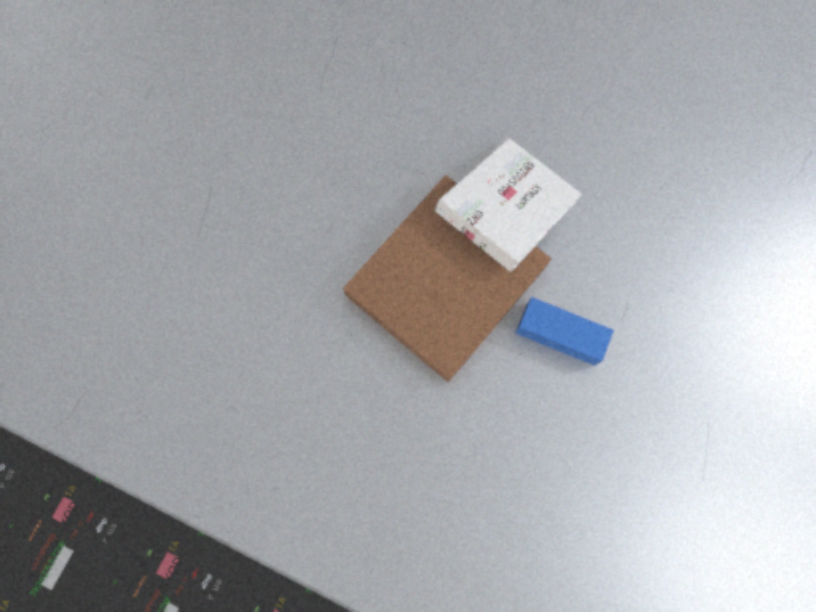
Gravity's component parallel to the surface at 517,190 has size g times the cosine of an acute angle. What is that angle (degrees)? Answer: 66°
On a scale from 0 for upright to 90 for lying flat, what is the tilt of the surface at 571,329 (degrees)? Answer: 90°
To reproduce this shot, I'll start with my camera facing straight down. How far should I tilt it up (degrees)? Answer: 13°
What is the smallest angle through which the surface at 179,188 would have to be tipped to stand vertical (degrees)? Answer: 90°
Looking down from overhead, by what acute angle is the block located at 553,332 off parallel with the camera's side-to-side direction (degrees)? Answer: 23°
